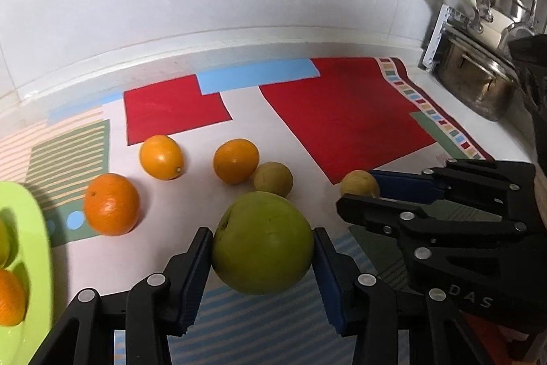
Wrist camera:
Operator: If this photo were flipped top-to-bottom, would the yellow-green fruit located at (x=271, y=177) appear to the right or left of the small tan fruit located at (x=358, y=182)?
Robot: Left.
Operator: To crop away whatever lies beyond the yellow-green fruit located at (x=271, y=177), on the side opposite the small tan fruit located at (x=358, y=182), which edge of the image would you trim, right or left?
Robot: Left.
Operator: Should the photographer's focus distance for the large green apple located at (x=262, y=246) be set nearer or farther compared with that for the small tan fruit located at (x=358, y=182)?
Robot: Nearer.
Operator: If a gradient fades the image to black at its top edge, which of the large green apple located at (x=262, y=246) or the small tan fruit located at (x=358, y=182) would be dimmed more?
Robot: The small tan fruit.
